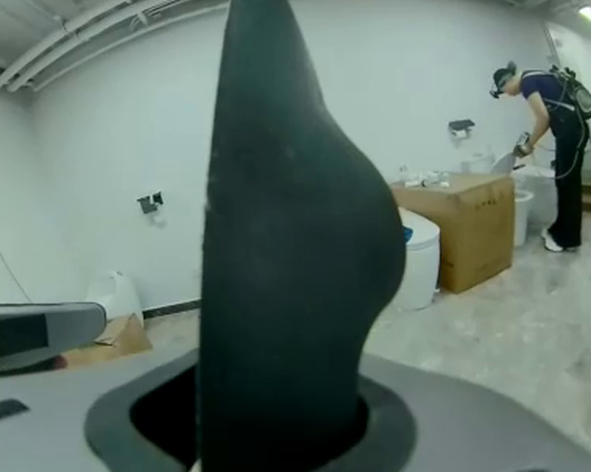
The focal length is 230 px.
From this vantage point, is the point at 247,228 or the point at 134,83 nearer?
the point at 247,228

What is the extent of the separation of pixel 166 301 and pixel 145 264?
0.394 meters

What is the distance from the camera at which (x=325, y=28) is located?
5.172ft

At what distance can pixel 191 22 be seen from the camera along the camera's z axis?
1377mm

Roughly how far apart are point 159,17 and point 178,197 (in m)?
1.559

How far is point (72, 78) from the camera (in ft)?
4.135

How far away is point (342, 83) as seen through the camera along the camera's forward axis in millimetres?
1715

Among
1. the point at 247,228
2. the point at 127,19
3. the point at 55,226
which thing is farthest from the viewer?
the point at 55,226

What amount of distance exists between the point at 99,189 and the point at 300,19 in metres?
2.245

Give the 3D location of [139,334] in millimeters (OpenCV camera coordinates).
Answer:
(-831, 557, 1074)

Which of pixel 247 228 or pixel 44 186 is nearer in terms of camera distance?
pixel 247 228

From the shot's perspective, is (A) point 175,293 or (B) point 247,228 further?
(A) point 175,293

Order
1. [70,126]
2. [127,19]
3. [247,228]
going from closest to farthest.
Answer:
[247,228] < [127,19] < [70,126]

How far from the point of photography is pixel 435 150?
198.4cm

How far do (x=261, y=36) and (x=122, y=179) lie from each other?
6.927ft

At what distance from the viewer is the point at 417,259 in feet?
4.080

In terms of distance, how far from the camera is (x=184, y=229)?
1.790 m

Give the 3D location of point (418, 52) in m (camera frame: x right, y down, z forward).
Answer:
(1.200, -1.649, 1.742)

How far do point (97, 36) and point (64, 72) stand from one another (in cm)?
44.5

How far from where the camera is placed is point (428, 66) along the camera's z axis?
1.787 m

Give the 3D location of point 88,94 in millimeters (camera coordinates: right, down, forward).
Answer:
(-1737, -1217, 1338)

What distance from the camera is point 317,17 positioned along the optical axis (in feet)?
5.056

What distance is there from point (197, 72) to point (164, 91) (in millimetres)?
305
